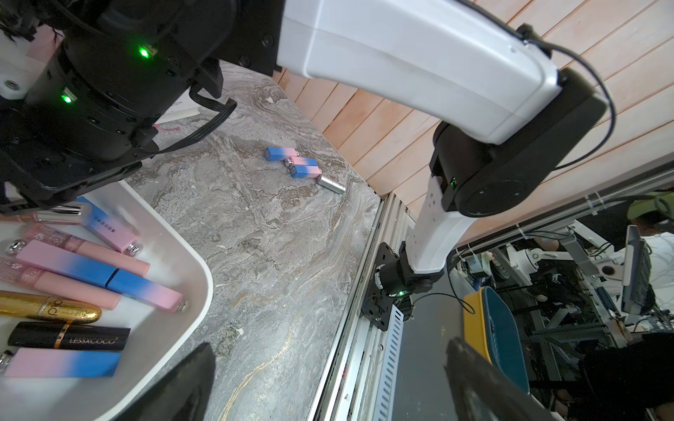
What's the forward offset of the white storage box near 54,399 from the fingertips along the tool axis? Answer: Roughly 5 centimetres.
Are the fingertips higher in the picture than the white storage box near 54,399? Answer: Yes.
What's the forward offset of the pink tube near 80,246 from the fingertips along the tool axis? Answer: Roughly 14 centimetres.
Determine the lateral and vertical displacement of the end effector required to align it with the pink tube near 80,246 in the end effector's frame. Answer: To center the pink tube near 80,246 on the tool axis, the gripper moves 26 centimetres to the left and 5 centimetres down.
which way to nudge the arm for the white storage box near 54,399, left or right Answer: Left for the white storage box near 54,399.
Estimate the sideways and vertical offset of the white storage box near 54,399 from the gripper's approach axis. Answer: The gripper should go 25 centimetres to the left and 14 centimetres down.
